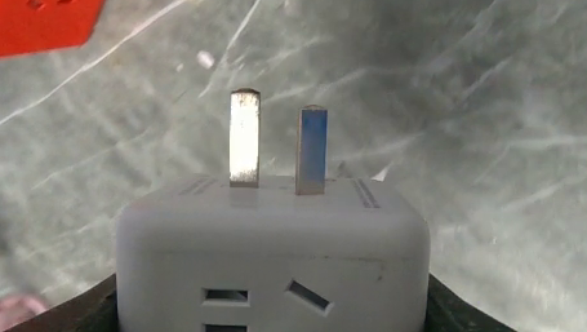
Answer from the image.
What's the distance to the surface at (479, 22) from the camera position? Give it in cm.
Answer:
17.6 cm.
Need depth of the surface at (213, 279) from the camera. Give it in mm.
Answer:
96 mm.
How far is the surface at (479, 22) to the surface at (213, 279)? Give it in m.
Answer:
0.126 m.
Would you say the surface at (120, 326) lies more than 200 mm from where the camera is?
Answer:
No.
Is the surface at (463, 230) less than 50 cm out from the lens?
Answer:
Yes.
